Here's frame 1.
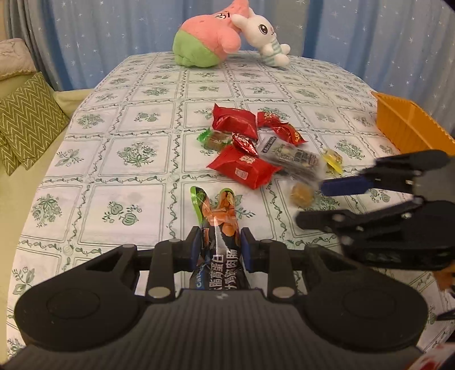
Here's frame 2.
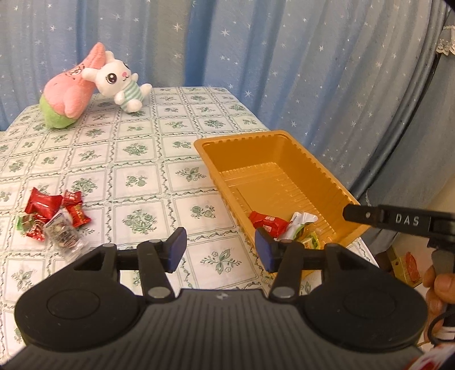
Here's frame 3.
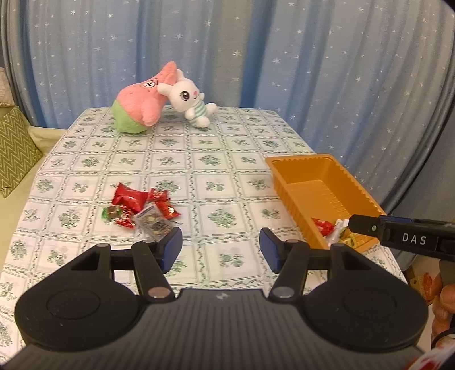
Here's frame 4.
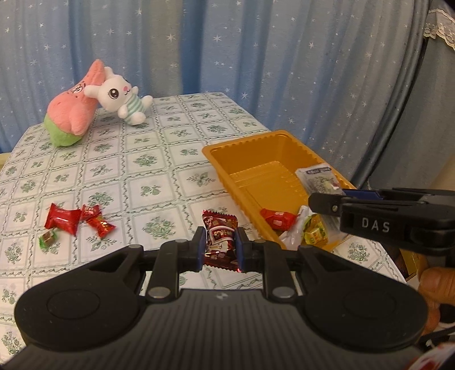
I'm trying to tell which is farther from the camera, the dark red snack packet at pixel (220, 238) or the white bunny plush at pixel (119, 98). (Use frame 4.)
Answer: the white bunny plush
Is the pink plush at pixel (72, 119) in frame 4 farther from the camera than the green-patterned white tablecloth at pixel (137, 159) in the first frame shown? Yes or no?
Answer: yes
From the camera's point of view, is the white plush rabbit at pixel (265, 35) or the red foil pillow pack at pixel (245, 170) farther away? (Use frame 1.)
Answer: the white plush rabbit
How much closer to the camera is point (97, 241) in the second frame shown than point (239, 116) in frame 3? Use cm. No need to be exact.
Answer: 51cm
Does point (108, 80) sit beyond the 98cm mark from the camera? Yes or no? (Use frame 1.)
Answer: no
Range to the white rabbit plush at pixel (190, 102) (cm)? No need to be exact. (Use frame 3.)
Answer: about 59cm
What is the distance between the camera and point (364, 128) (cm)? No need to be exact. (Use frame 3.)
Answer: about 95cm
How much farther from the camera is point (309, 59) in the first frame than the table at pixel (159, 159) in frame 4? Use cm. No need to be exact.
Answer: 21cm
